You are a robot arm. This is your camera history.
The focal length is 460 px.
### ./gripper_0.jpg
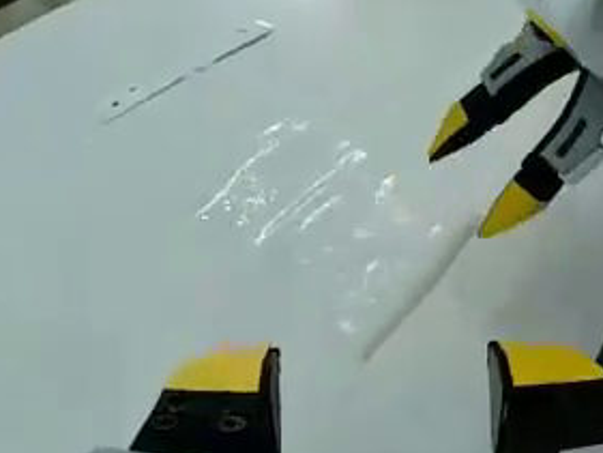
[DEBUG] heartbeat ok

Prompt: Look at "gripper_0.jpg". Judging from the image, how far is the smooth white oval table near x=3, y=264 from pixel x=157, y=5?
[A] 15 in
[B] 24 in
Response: B

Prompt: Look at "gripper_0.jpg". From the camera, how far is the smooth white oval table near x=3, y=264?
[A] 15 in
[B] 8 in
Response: A

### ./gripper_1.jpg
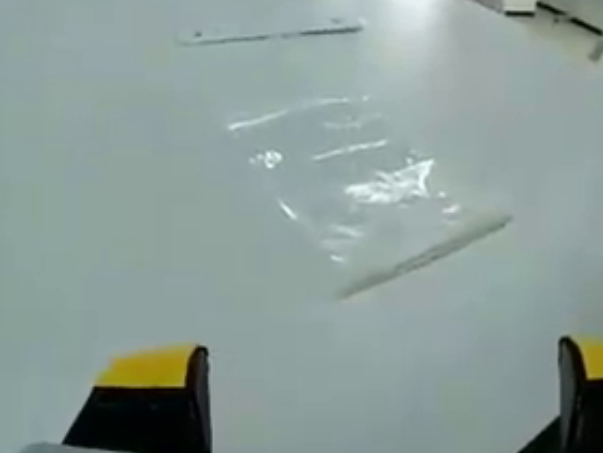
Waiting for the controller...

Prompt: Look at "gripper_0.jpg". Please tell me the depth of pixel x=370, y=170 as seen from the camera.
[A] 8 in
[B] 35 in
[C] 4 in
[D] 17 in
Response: D

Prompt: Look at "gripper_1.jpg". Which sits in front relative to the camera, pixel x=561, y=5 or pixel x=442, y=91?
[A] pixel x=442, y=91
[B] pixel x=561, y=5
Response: A

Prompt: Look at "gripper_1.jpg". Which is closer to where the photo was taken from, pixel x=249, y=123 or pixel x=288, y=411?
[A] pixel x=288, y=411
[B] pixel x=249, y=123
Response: A

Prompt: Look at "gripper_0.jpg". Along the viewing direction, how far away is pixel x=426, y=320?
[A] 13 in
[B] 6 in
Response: A

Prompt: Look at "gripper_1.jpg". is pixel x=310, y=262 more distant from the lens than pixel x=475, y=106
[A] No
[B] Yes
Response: A

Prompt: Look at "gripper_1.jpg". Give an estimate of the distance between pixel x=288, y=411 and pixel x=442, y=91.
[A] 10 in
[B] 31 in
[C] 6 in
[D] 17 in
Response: D

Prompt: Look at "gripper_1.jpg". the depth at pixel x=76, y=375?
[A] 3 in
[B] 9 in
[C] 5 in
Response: B

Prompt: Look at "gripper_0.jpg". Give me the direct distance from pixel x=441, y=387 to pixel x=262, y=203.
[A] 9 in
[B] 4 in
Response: A

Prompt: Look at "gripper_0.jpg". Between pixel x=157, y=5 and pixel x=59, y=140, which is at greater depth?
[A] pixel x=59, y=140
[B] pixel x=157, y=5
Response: B

